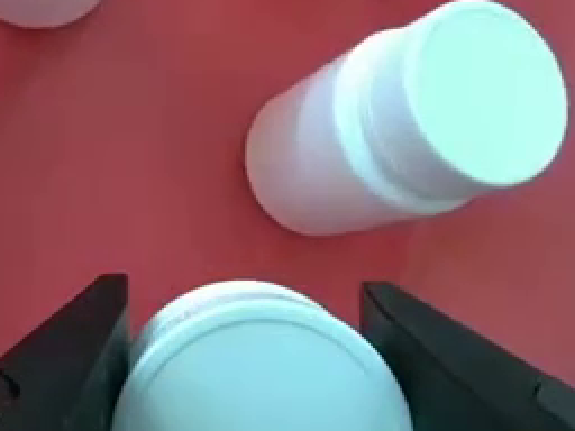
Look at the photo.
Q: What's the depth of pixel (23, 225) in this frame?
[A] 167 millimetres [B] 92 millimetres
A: A
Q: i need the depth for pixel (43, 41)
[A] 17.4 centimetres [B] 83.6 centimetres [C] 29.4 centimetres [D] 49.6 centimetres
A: A
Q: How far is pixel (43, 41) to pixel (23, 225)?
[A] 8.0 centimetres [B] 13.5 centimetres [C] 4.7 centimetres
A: C
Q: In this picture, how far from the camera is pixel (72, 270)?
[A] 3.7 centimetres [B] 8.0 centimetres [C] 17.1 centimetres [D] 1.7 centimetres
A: C
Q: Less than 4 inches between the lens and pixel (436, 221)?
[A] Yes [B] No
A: B
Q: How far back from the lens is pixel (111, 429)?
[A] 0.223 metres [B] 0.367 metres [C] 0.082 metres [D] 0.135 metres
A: C
